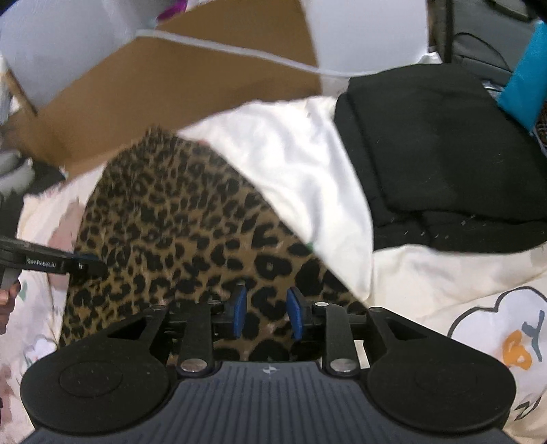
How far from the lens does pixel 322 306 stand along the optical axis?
0.322 feet

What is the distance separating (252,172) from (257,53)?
0.660ft

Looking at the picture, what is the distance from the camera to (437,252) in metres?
0.176

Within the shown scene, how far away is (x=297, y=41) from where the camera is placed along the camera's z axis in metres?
0.294

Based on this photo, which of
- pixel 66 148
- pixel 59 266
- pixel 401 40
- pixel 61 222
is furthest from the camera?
pixel 66 148

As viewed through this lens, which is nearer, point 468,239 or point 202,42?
point 468,239

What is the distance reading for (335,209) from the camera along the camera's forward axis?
22.3 centimetres

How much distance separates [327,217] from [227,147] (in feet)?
0.618

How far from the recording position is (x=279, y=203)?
254mm

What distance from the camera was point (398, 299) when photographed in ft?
0.569

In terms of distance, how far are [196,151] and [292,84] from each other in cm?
19.1

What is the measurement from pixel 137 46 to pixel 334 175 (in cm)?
41.1

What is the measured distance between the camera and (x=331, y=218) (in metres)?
0.219

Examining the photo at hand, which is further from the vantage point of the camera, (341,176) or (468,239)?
(341,176)

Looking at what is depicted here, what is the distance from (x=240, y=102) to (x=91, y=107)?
376 mm

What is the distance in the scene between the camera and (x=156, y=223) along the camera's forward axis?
0.907 ft

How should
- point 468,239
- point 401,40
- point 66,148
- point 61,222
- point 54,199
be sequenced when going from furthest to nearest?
point 66,148
point 54,199
point 61,222
point 401,40
point 468,239

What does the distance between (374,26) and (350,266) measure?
0.360 m

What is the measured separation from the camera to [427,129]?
0.683 ft

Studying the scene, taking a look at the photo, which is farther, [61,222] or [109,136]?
[109,136]

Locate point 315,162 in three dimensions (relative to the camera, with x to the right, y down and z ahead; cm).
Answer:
(4.8, -7.7, 26.6)

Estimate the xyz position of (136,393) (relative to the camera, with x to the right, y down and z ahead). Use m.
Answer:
(-0.031, 0.036, 0.044)

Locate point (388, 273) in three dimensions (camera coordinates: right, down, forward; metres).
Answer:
(0.093, 0.031, 0.185)
